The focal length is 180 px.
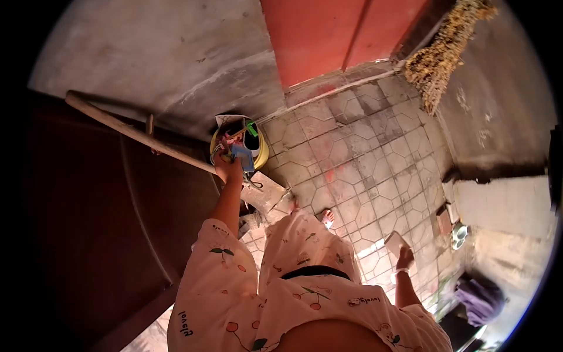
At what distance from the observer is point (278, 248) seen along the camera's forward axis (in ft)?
1.88

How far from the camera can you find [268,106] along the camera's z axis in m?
0.96

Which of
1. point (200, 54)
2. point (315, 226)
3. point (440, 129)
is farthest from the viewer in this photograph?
point (440, 129)

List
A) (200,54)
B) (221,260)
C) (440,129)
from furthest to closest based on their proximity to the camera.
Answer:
(440,129) > (200,54) > (221,260)

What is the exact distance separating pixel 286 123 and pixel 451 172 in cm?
143.0

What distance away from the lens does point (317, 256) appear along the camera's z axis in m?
0.61

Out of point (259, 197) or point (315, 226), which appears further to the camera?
point (259, 197)

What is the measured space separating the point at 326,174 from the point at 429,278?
1465mm

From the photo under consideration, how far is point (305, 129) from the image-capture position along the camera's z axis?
1193 mm

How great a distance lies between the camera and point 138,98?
410 millimetres

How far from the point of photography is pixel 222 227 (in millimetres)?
351

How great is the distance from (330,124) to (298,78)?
38.2cm

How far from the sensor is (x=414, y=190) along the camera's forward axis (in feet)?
3.78

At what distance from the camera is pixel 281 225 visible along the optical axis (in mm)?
674

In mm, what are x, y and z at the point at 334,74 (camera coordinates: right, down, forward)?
(322, -688, 1114)

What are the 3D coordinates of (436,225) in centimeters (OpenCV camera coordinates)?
(127.9, 46.5, 111.8)

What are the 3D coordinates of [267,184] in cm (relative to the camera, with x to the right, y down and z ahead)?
(-13.4, 8.1, 112.9)

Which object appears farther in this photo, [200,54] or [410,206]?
[410,206]

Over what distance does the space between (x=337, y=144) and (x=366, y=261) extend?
0.91 metres

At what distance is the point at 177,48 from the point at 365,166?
1.23m

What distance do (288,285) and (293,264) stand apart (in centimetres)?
27.4

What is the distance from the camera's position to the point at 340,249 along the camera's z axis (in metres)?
0.64
